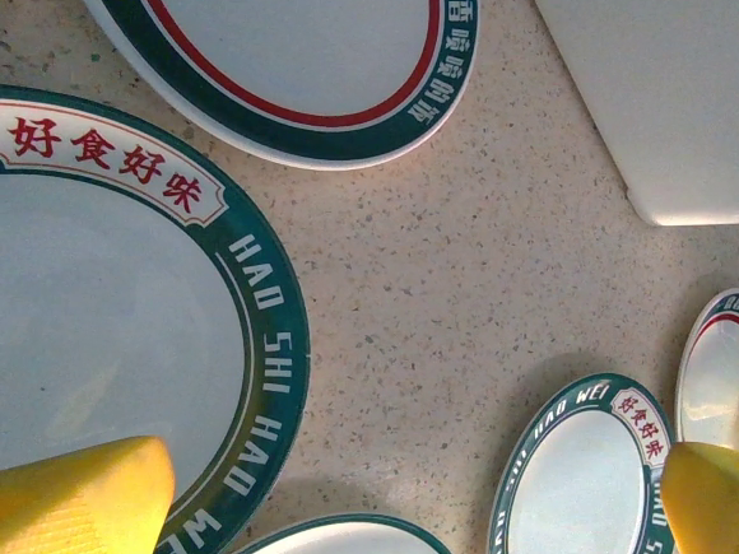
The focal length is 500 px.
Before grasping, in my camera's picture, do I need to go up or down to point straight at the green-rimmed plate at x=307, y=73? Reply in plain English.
Up, in the image.
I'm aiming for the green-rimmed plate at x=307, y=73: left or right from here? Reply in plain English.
My answer: left.
